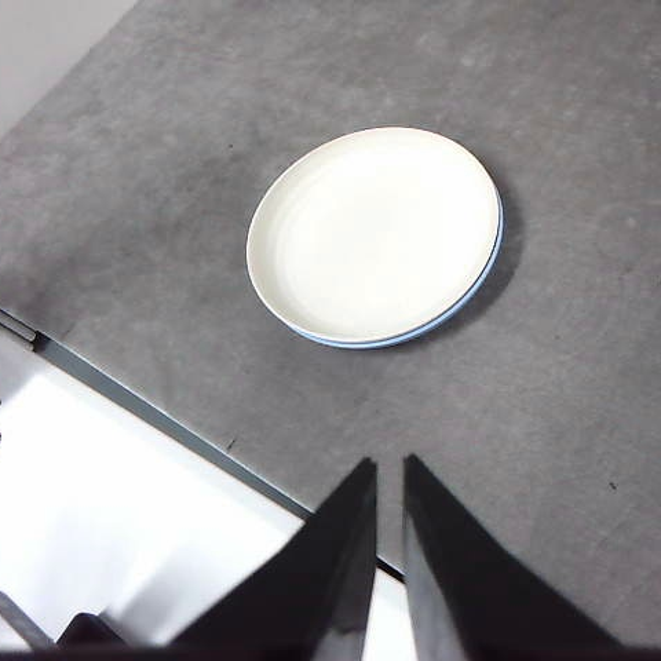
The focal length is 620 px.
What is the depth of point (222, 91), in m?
0.68
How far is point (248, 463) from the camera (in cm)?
45.1
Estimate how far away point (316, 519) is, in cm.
9.5
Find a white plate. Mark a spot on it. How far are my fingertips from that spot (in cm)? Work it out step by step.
Where the fingertips would meet: pixel (391, 477), depth ≈ 12.3 cm
White plate: pixel (373, 237), depth ≈ 50.8 cm
Ahead = object depth - fingertip depth = 50.8 - 12.3 = 38.5 cm
Right of the fingertips ≈ -1.2 cm
Down from the fingertips ≈ -10.4 cm
Total distance = sqrt(ahead^2 + right^2 + down^2) = sqrt(38.5^2 + (-1.2)^2 + (-10.4)^2) = 39.9 cm
